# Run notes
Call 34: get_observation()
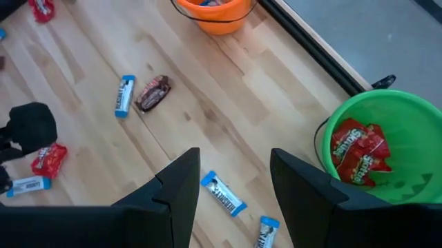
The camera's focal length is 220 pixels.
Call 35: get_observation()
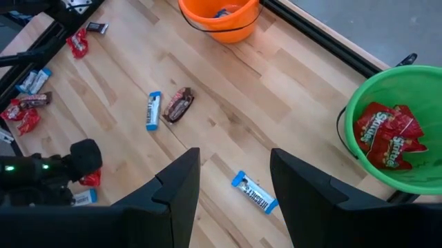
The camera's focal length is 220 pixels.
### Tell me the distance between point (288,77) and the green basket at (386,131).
0.202 meters.

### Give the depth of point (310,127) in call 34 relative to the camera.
0.435 meters.

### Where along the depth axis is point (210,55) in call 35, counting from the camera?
0.532 meters.

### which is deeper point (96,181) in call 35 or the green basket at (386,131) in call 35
Point (96,181) in call 35.

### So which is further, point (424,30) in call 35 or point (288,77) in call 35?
Point (424,30) in call 35.

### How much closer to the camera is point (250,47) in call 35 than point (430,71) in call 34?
0.693 meters.

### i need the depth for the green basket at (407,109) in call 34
0.313 meters.

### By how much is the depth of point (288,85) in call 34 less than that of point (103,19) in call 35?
0.194 meters.

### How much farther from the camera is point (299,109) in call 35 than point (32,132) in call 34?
0.132 meters.

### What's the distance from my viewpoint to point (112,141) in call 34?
0.482 meters.

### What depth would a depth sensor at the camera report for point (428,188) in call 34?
0.294 meters.

